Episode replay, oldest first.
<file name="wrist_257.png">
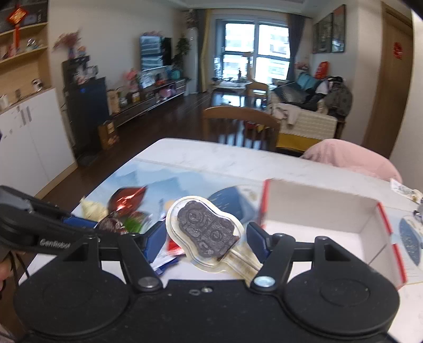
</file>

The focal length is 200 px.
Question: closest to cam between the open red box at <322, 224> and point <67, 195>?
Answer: For the open red box at <322, 224> versus point <67, 195>, closer to the camera is the open red box at <322, 224>.

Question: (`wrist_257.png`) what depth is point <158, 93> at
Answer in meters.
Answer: Point <158, 93> sits 3.39 m from the camera.

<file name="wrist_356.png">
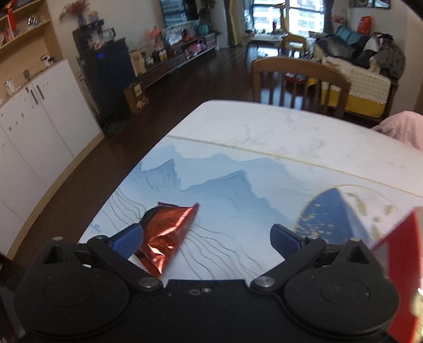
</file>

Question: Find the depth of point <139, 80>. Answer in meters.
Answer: Point <139, 80> lies at roughly 2.00 m from the camera.

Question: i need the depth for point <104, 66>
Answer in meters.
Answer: In this image, the depth of point <104, 66> is roughly 1.54 m.

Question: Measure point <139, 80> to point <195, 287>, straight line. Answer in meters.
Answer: A string stretched from point <139, 80> to point <195, 287> would measure 2.43 m.

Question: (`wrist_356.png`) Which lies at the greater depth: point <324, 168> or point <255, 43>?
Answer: Comparing how far point <324, 168> and point <255, 43> are from the camera, the farther is point <255, 43>.

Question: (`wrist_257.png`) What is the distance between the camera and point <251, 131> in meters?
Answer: Seen from the camera, point <251, 131> lies at a depth of 2.64 m.

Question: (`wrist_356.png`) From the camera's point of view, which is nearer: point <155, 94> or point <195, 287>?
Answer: Checking point <155, 94> against point <195, 287>, the one with less depth is point <195, 287>.

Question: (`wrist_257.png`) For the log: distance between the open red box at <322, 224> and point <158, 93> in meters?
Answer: Taking depth into account, the open red box at <322, 224> and point <158, 93> are 3.69 m apart.

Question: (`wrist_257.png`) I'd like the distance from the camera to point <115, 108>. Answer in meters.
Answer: Measured from the camera, point <115, 108> is 2.34 m away.

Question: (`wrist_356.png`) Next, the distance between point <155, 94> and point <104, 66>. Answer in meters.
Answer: The estimated distance from point <104, 66> to point <155, 94> is 0.90 m.

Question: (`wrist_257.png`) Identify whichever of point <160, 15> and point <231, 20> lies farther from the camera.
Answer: Between point <160, 15> and point <231, 20>, the more distant from the lens is point <231, 20>.

